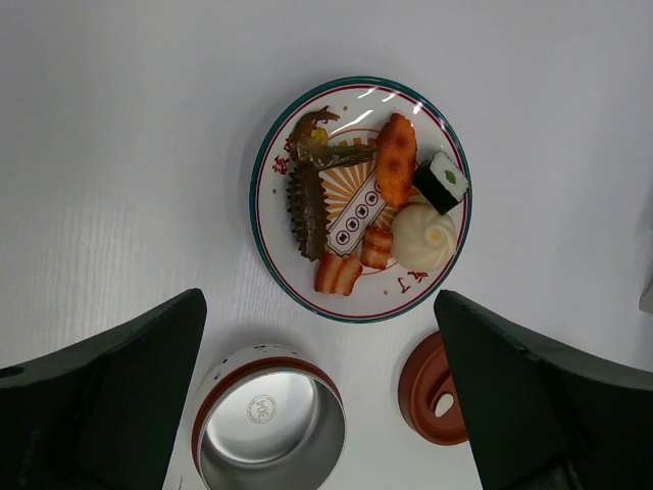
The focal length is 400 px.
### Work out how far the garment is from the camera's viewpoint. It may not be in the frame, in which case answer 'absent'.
absent

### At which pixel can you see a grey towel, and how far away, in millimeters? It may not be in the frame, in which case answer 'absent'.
absent

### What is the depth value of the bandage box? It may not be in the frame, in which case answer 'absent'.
absent

### Point to the empty lunch box, then give the depth in millimeters. It may not be in the frame, in which case answer 'absent'.
x=267, y=424, 331 mm

